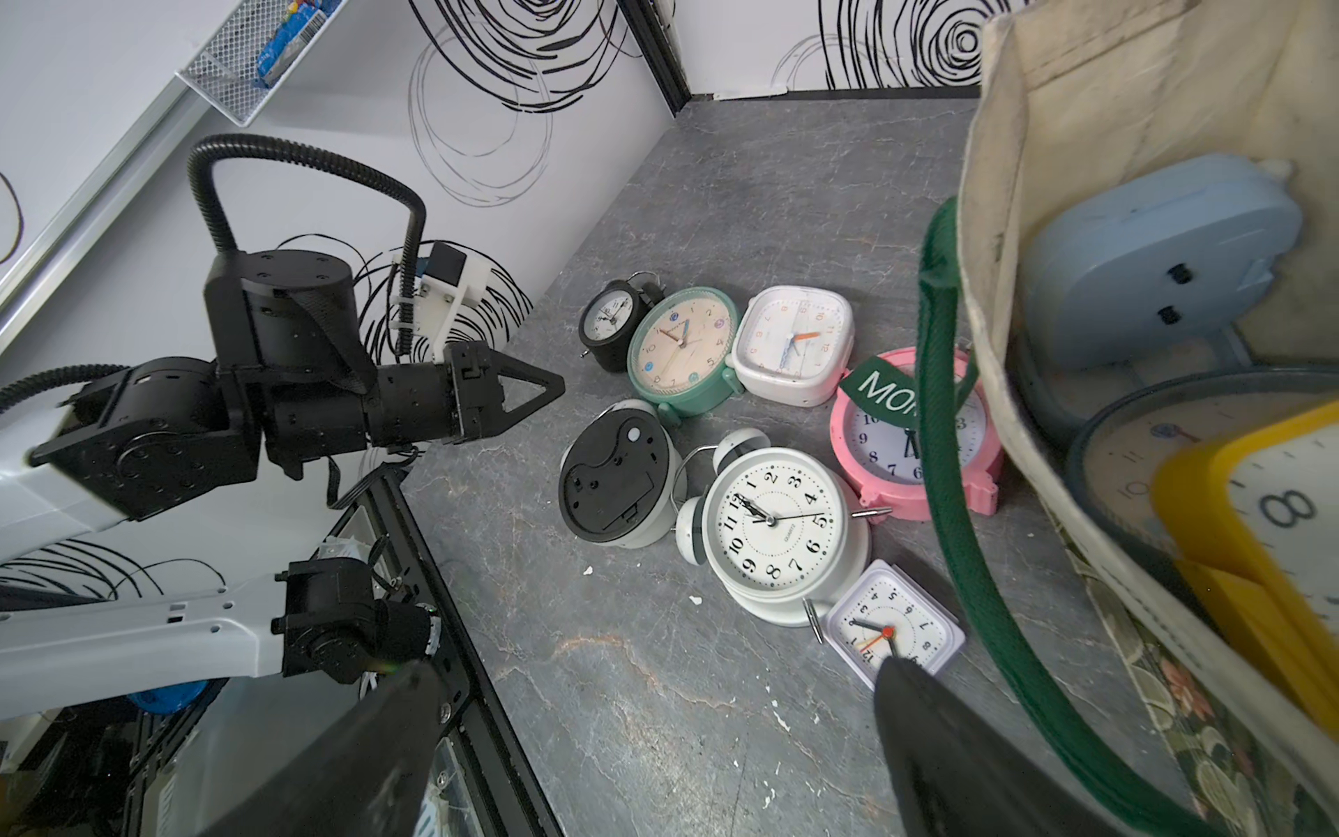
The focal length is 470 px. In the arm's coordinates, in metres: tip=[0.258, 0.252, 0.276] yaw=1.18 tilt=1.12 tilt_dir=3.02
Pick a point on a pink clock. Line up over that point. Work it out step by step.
Pink clock: at (876, 448)
Spot straight below the gripper: (869, 731)
Offset right in the picture: about 0.046 m
Offset up in the picture: about 0.157 m
Picture right, in the arm's axes = (cos(yaw), sin(yaw)) = (cos(1.18), sin(1.18)) = (0.381, 0.925)
Picture up, in the arm's axes = (-sin(yaw), cos(yaw)) = (-0.925, 0.381)
Move = offset right * picture right + offset up * picture up = 0.046 * (0.381, 0.925) + 0.157 * (-0.925, 0.381) = (-0.128, 0.102) m
New position = tip + move = (0.258, 0.252) + (-0.128, 0.102) = (0.130, 0.354) m
Distance to move = sqrt((-0.128)^2 + 0.102^2) = 0.164 m
Lined up to begin with (within 0.02 m)? 0.164 >= 0.02, so no
